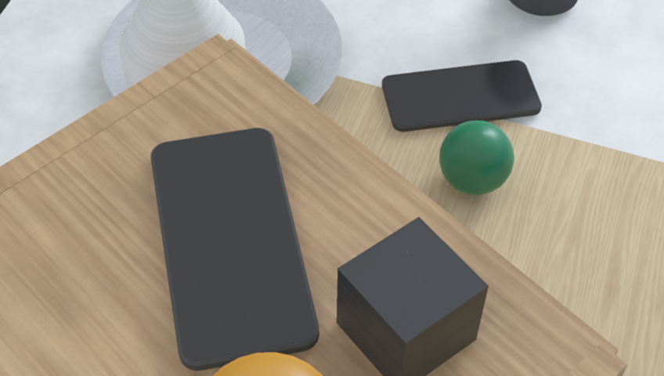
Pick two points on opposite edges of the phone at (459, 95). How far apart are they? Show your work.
Real size: about 14.7 cm
Edges: (387, 104), (534, 86)
Size in pixels = sqrt((534 - 387)^2 + (104 - 86)^2) = 148 px
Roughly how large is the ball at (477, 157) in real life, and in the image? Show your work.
Real size: about 6.5 cm
Edges: (439, 157), (514, 157)
Size in pixels = 514 - 439 = 75 px
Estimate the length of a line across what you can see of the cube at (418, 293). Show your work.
Real size: about 6.8 cm
Edges: (358, 346), (460, 257)
Size in pixels = sqrt((460 - 358)^2 + (346 - 257)^2) = 135 px
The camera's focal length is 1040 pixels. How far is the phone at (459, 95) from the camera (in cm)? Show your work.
Depth = focal length * real size / size in pixels = 1040 * 14.7 / 148 = 103.3 cm
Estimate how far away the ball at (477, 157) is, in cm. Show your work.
Depth = focal length * real size / size in pixels = 1040 * 6.5 / 75 = 90.1 cm
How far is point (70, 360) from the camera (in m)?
0.508
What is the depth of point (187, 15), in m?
0.688
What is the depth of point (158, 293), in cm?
53.2
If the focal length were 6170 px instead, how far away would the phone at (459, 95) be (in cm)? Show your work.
Depth = focal length * real size / size in pixels = 6170 * 14.7 / 148 = 612.8 cm
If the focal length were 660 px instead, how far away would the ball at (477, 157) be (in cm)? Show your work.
Depth = focal length * real size / size in pixels = 660 * 6.5 / 75 = 57.2 cm
